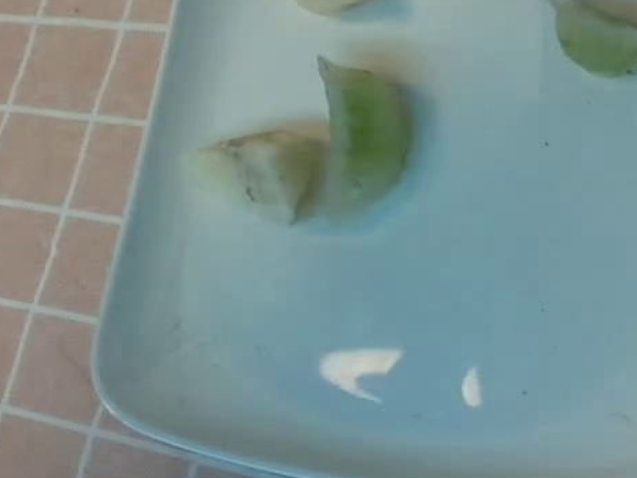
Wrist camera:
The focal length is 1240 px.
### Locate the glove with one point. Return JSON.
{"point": null}

### Nearer to camera: the spot at [437, 365], or the spot at [60, 89]? Return JSON.
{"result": "spot at [437, 365]"}

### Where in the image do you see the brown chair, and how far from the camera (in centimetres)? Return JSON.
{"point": null, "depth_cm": null}

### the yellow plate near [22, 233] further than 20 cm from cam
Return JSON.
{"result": null}

### What's the depth to the plate near [513, 302], in centimetres? Return JSON.
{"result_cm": 37.8}

### Need depth of the spot at [32, 115] from the camera. (in centimetres) Return JSON.
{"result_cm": 52.7}

